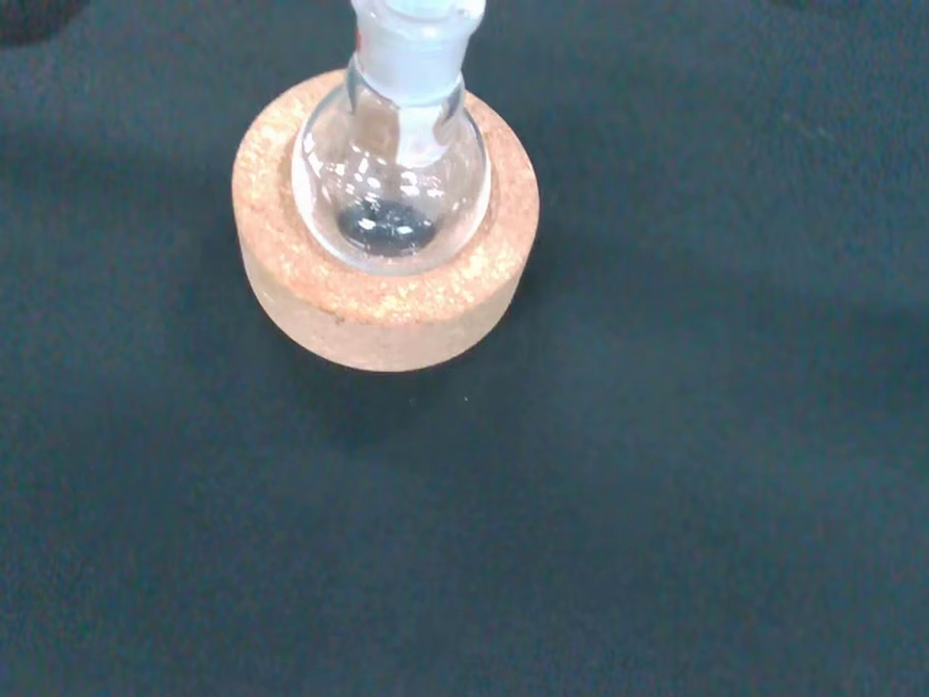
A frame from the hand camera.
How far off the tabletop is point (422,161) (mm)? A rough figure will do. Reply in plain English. Point (422,161) is 51 millimeters above the tabletop.
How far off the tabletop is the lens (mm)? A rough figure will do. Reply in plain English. The camera is 220 millimeters above the tabletop.
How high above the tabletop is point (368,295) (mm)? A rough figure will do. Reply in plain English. Relative to the tabletop, the height of point (368,295) is 29 millimeters.
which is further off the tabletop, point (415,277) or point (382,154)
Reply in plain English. The one that's higher is point (382,154).
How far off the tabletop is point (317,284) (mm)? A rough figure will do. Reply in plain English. Measured up from the tabletop, point (317,284) is at 30 millimeters.
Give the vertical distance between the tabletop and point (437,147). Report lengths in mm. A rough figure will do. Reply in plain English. Relative to the tabletop, the height of point (437,147) is 53 millimeters.
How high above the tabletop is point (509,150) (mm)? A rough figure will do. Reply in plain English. Point (509,150) is 30 millimeters above the tabletop.
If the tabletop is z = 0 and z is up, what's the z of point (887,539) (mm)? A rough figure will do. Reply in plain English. Point (887,539) is 0 millimeters above the tabletop.
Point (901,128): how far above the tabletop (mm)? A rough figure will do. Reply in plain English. Point (901,128) is 0 millimeters above the tabletop.
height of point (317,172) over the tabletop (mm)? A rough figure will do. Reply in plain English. Measured up from the tabletop, point (317,172) is at 38 millimeters.
